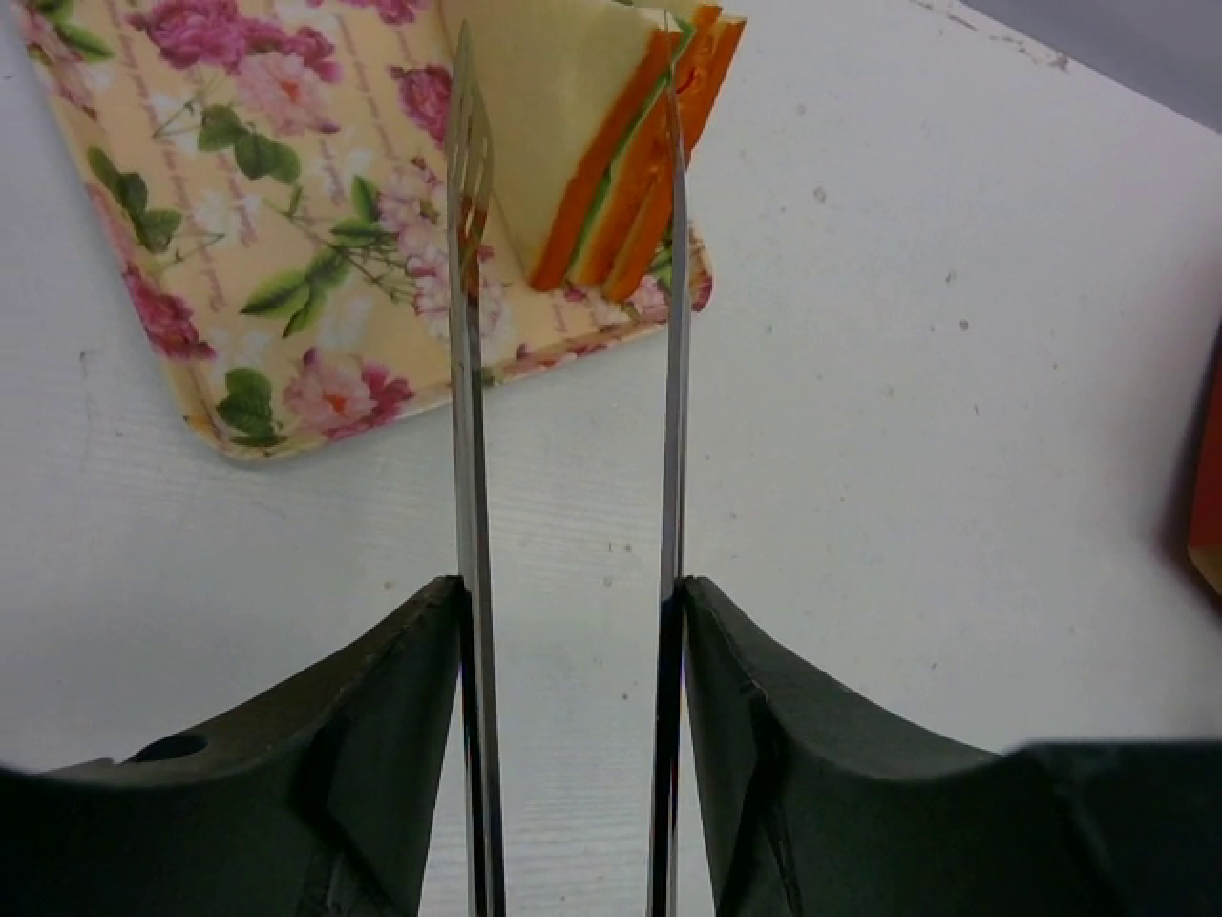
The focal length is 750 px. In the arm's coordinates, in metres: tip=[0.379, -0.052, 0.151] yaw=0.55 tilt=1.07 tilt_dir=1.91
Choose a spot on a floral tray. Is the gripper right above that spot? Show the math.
Floral tray: pixel (260, 161)
Going straight down, the gripper lands at: (458, 594)
Offset right in the image ≈ -0.080 m
Offset up in the image ≈ 0.153 m
Image right, in the arm's axes = (cos(yaw), sin(yaw)) = (cos(0.55), sin(0.55)) = (0.853, 0.523)
Image up, in the arm's axes = (-sin(yaw), cos(yaw)) = (-0.523, 0.853)
Move = offset right × image right + offset up × image up = -0.080 × (0.853, 0.523) + 0.153 × (-0.523, 0.853) = (-0.148, 0.089) m
Target = tip + move = (0.379, -0.052) + (-0.148, 0.089) = (0.231, 0.037) m
Distance to move = √((-0.148)² + 0.089²) = 0.173 m
Lined up (within 0.02 m)? 0.173 ≥ 0.02, so no
